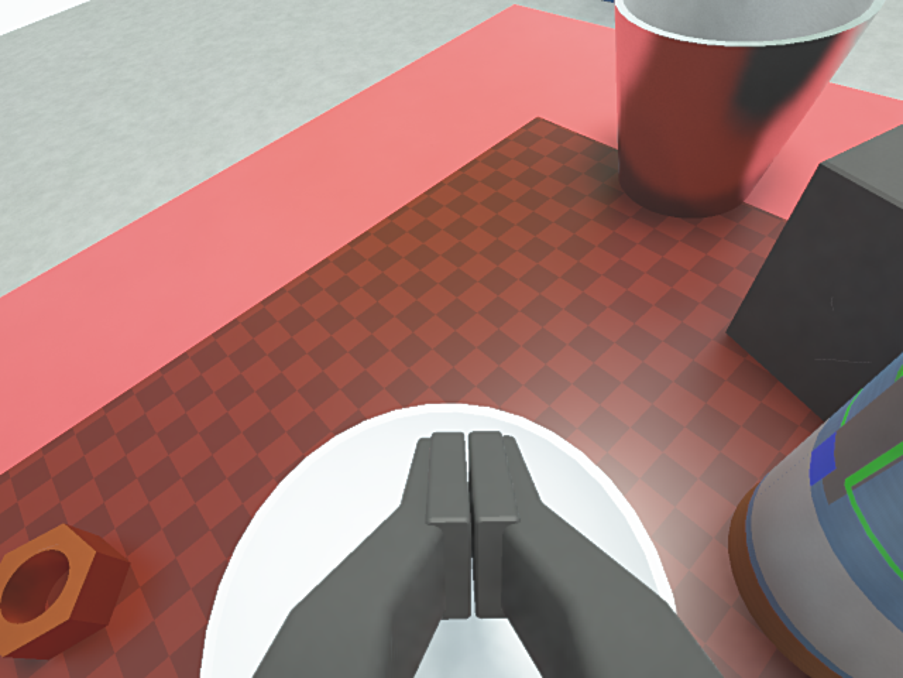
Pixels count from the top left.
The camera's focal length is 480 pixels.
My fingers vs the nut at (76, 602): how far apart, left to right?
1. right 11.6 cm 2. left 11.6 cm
2. left 11.6 cm

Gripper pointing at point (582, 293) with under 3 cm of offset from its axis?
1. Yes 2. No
2. No

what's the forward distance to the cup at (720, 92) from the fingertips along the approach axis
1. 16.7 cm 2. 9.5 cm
2. 9.5 cm

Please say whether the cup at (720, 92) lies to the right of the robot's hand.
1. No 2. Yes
2. Yes

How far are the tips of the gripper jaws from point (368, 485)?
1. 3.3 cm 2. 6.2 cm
2. 6.2 cm

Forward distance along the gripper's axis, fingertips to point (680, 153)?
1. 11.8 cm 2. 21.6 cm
1. 11.8 cm

